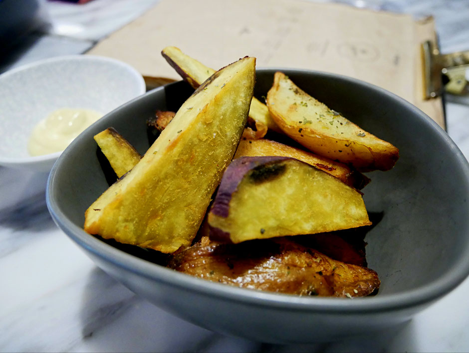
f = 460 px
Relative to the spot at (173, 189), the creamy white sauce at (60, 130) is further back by 11.0 cm.
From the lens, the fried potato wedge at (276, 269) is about 13.2 cm away.
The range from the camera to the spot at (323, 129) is 16.3 cm.
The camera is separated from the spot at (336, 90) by 19.6 cm.
